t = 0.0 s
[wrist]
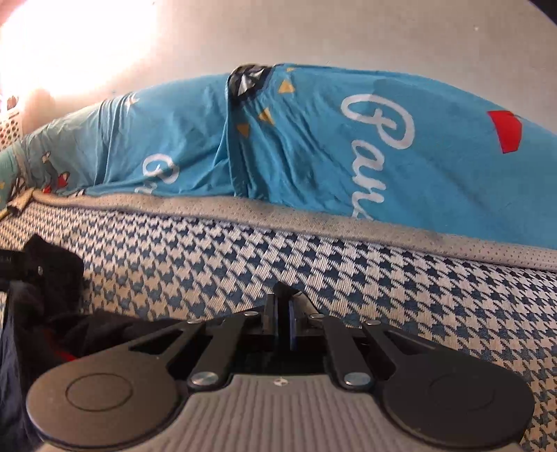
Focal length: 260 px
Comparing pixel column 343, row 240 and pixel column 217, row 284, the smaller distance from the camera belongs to pixel column 217, row 284.
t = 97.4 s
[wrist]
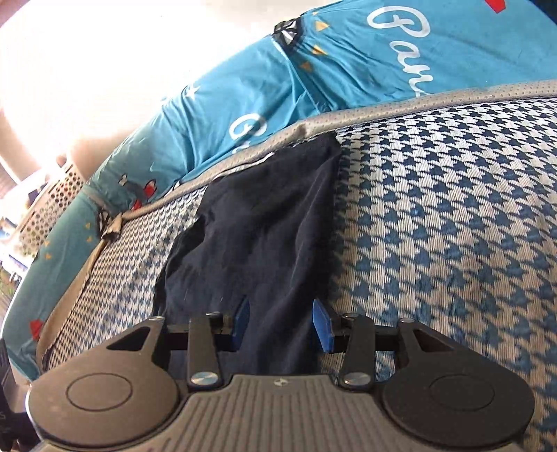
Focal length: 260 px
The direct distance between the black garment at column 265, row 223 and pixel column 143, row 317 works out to 22.6 centimetres.
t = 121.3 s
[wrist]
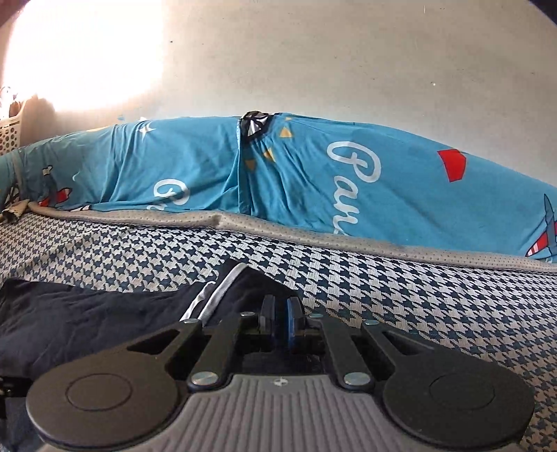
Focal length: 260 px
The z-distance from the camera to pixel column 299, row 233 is 36.0 centimetres.
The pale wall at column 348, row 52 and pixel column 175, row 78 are 33.3 centimetres apart.
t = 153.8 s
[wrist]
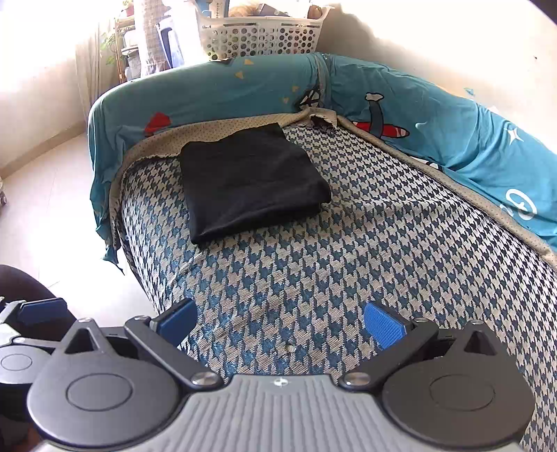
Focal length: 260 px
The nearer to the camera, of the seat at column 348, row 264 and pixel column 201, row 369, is pixel column 201, row 369.
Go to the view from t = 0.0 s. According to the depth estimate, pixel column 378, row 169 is 26.2 centimetres from the camera.
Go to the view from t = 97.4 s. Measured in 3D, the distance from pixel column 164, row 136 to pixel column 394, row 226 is 47.7 centimetres.
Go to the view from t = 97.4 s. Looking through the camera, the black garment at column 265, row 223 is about 26.7 centimetres away.
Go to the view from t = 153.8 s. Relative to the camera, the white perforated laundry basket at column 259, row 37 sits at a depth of 49.6 centimetres.
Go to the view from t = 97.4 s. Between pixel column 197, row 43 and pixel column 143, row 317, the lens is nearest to pixel column 143, row 317.
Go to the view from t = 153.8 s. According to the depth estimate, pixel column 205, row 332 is 25.1 centimetres from the camera.
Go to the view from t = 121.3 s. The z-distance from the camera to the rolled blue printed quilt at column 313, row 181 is 37.3 centimetres.
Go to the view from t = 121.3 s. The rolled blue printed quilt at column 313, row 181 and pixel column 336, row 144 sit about 6.5 centimetres from each other.
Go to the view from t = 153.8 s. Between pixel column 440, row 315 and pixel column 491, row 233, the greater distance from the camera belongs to pixel column 491, row 233.
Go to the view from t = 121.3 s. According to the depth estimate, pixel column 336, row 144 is 35.9 centimetres from the camera.
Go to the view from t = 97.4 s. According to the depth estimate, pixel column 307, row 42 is 28.9 centimetres from the camera.
